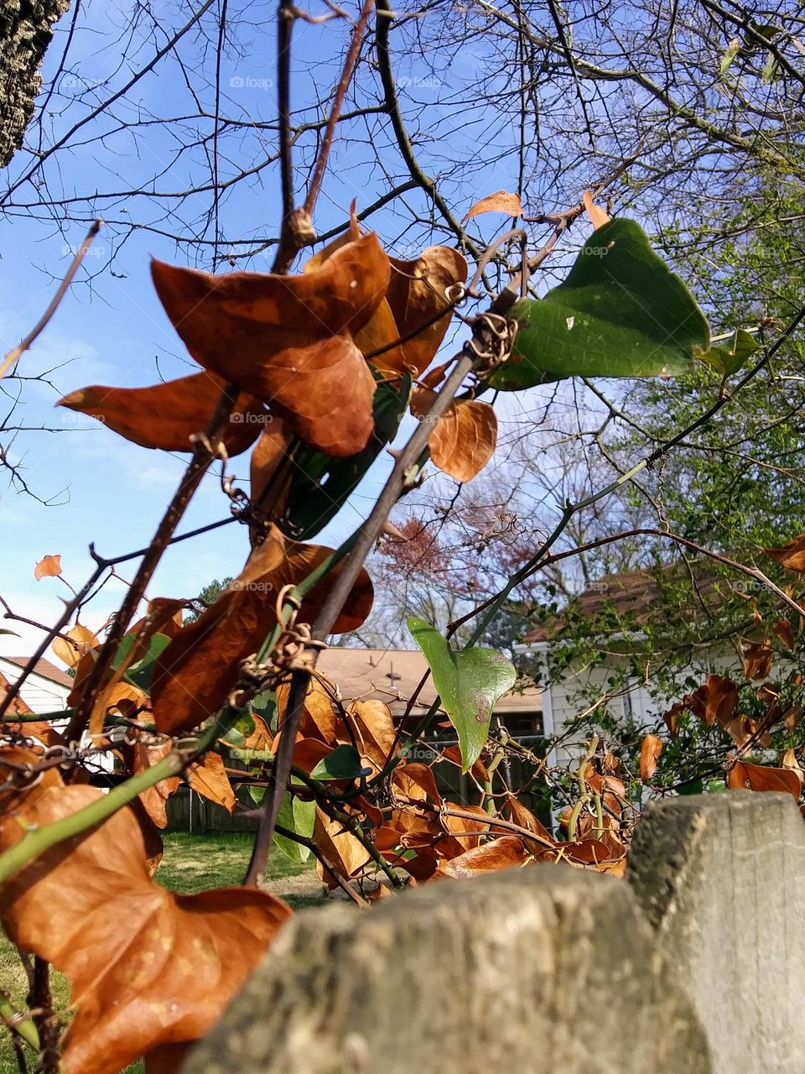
Operator: From this vantage point, how far off is the curled dry leaf near (288, 337)? Roughly is fine.
Robot: The camera is 404 mm from the curled dry leaf near (288, 337).
Operator: What's the as-the-crow-flies distance from the green ivy leaf near (606, 318) to the vine stem near (338, 602)? Roughly is fine.
Robot: Roughly 151 mm in a straight line.
Operator: What's the depth to the vine stem near (338, 602)? Roughly is fine.
Robot: About 425 mm.
